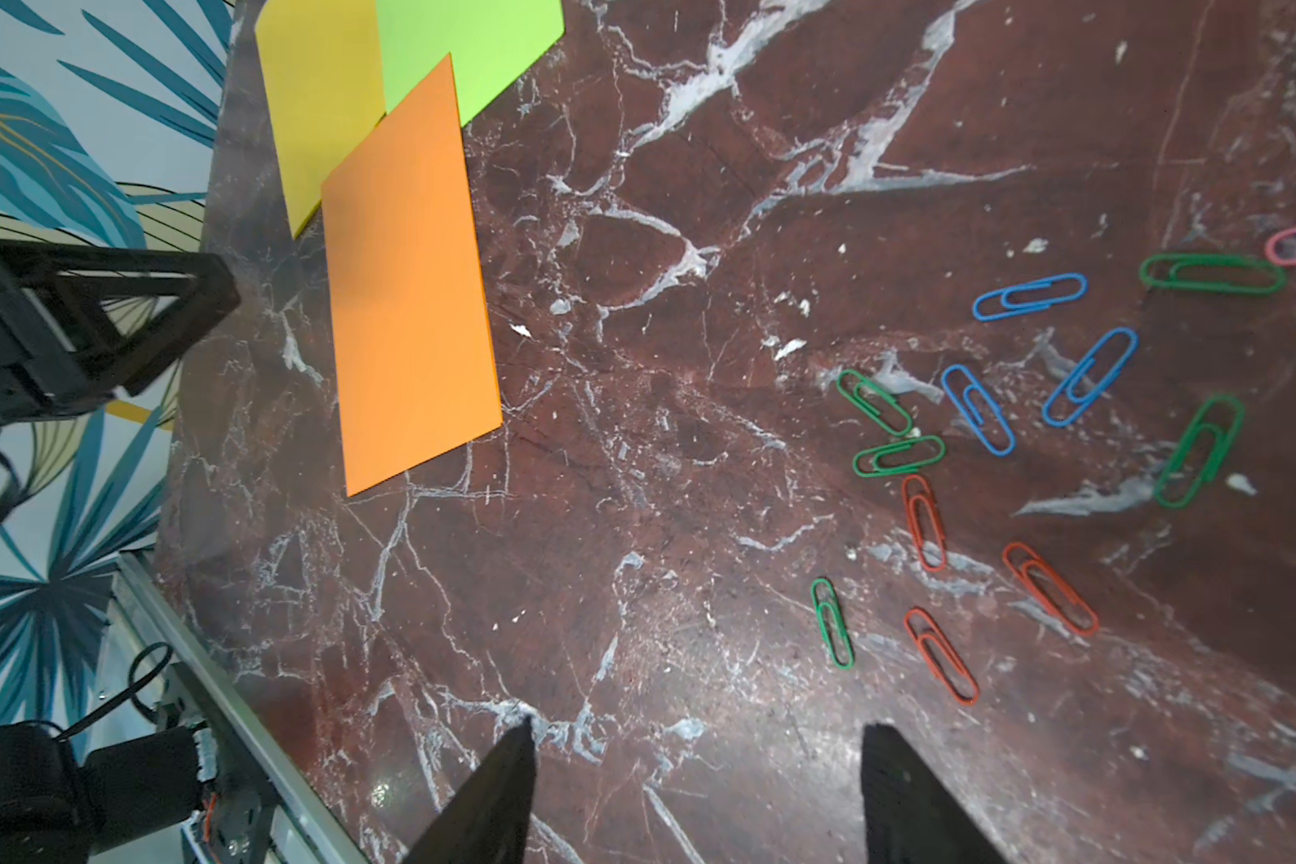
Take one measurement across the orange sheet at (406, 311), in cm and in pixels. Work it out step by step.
Real size ≈ 21.2 cm
Edges: (383, 119), (425, 460)
Size in the image = √((425 − 383)² + (460 − 119)²) = 344 px
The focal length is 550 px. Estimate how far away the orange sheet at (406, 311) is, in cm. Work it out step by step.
Depth = focal length × real size / size in the image = 550 × 21.2 / 344 = 33.9 cm
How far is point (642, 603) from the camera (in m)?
0.227
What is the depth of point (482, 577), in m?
0.280
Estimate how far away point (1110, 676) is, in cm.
14.5
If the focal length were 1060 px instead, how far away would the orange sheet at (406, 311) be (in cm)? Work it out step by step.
Depth = focal length × real size / size in the image = 1060 × 21.2 / 344 = 65.3 cm
